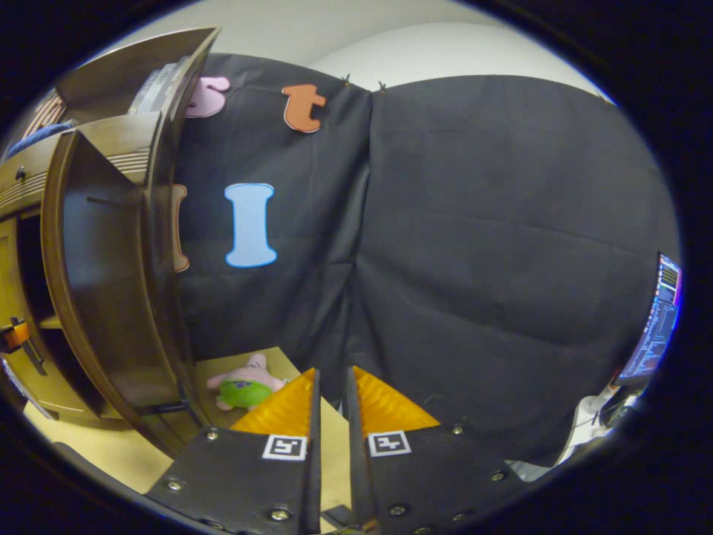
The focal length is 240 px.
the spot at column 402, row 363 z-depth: 85 centimetres
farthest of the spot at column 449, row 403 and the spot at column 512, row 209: the spot at column 449, row 403
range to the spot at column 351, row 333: 107 centimetres
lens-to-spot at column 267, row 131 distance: 64 centimetres
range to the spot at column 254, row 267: 73 centimetres
